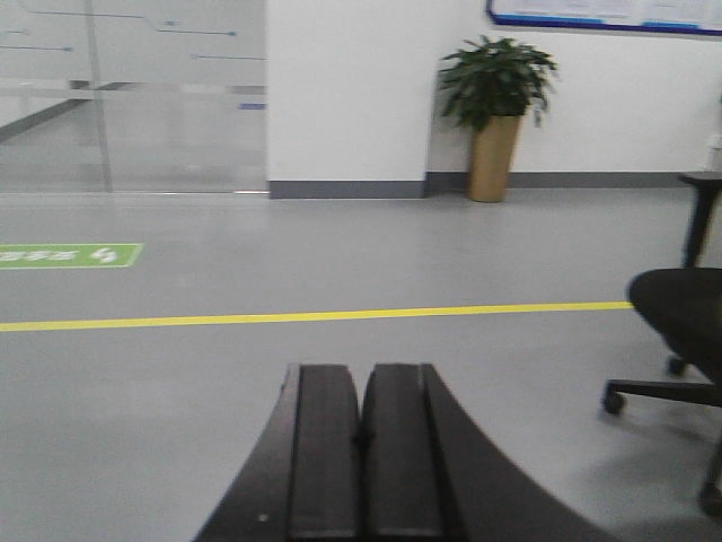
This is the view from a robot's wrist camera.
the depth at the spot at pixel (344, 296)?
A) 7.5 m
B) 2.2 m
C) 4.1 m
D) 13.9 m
B

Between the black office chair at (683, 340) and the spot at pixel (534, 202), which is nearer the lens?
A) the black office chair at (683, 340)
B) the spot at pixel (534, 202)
A

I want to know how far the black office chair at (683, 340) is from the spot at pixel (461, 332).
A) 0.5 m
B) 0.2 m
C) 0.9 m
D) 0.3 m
C

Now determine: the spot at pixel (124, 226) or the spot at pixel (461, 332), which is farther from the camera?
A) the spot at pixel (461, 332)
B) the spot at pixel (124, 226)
B

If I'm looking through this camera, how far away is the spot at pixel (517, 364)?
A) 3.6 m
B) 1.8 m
B

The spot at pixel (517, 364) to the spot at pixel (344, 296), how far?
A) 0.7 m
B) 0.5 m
A

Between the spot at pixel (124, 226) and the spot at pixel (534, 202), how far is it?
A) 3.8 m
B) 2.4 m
B

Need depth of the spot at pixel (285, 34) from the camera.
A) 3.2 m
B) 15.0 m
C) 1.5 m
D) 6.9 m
A

